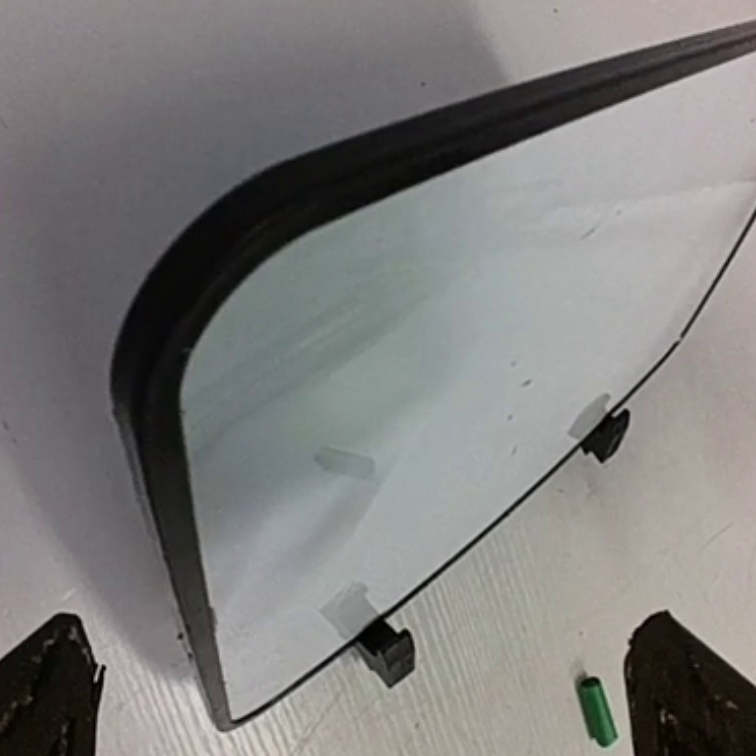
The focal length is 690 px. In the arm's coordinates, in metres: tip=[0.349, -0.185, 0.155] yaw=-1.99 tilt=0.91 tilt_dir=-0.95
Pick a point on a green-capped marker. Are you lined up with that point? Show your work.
Green-capped marker: pixel (600, 726)
Going straight down, the gripper lands at: (128, 563)
Offset right in the picture ≈ 0.238 m
Offset up in the picture ≈ -0.102 m
Picture right, in the arm's axes = (cos(yaw), sin(yaw)) = (cos(-1.99), sin(-1.99)) = (-0.407, -0.913)
Picture up, in the arm's axes = (-sin(yaw), cos(yaw)) = (0.913, -0.407)
Move = offset right · picture right + offset up · picture up = 0.238 · (-0.407, -0.913) + (-0.102) · (0.913, -0.407) = (-0.190, -0.176) m
Target = tip + move = (0.349, -0.185) + (-0.190, -0.176) = (0.159, -0.361) m
Length of the move = √((-0.190)² + (-0.176)²) = 0.259 m
Lined up (within 0.02 m)? 0.259 ≥ 0.02, so no
